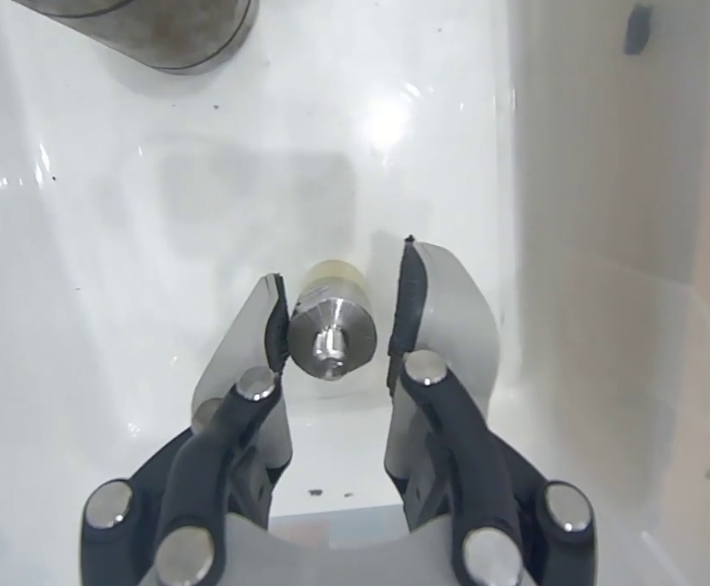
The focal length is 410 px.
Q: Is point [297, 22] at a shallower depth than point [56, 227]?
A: Yes.
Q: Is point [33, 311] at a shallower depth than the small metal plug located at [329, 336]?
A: No.
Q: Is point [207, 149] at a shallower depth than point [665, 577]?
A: No.
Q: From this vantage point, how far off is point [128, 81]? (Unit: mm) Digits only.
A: 133
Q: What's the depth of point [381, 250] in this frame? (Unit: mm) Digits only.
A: 151
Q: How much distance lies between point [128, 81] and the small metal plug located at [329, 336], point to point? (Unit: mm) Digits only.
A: 110
